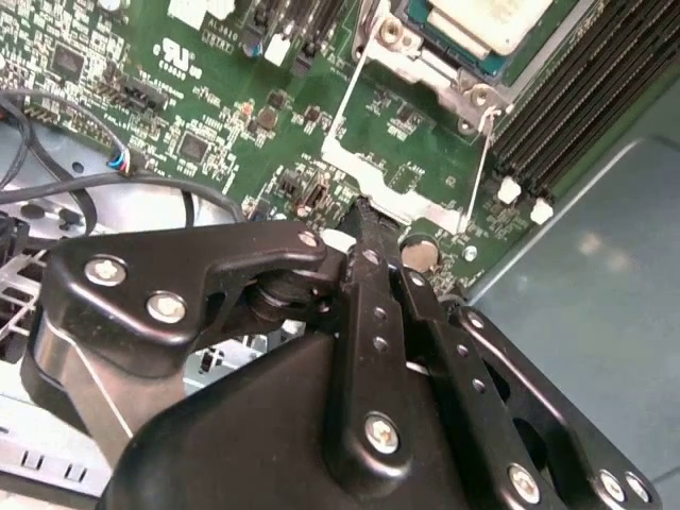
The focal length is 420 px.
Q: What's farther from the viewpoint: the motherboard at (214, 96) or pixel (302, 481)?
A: It's the motherboard at (214, 96).
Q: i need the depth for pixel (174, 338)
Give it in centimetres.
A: Its depth is about 6.5 cm.
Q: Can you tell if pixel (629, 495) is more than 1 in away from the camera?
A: Yep
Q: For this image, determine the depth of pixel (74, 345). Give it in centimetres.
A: Roughly 6.5 cm.
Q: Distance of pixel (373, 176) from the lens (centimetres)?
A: Approximately 19.9 cm.
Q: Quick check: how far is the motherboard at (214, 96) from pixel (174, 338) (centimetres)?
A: About 14.3 cm.
